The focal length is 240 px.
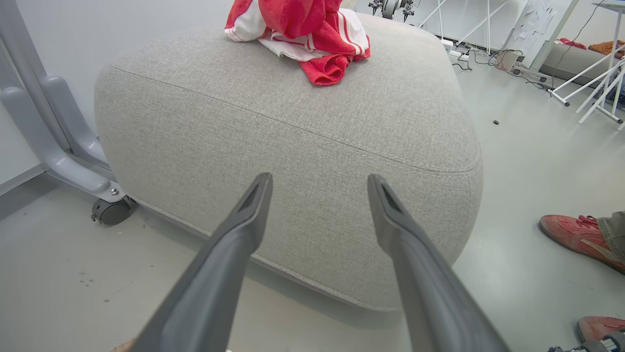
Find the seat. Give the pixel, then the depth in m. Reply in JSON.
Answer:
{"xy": [292, 147], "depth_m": 0.243}

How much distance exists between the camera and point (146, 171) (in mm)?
327

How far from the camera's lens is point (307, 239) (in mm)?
274

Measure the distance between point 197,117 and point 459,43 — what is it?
10.357 ft

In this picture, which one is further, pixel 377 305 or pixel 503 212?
pixel 503 212

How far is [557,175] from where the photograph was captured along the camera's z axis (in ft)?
3.005

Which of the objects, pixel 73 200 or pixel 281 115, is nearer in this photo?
pixel 281 115

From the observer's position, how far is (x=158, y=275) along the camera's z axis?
40.7 centimetres

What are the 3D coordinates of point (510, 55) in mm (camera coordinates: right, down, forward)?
(1777, -1004, 2071)

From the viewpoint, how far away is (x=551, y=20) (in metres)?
1.903

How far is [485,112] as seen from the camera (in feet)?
4.271

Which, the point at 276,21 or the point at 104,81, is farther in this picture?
the point at 104,81

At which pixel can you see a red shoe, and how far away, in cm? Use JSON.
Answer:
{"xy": [576, 234], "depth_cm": 61.3}

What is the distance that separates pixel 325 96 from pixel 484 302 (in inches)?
20.52

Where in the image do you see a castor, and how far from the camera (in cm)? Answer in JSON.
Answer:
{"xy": [108, 210], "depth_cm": 44.4}

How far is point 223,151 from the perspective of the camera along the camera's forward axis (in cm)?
26.1

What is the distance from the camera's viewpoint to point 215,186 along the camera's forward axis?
0.284 metres

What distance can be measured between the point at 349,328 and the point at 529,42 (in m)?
2.954

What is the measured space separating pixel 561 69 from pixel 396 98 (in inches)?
116.73

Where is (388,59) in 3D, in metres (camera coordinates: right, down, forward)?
(0.122, -0.172, 0.381)
